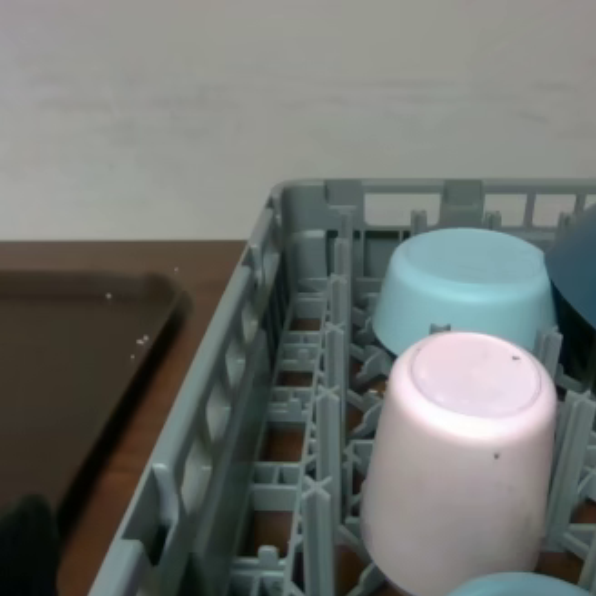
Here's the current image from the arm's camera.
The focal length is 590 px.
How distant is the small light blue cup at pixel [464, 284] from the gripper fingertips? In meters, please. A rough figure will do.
Close to 0.24 m.

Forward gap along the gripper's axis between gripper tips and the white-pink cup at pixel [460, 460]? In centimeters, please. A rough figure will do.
Approximately 8 cm.

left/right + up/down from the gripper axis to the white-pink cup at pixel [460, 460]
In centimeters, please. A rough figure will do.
It's 4 cm right and 4 cm down.

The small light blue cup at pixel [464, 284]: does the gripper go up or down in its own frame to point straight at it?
Move the gripper down.

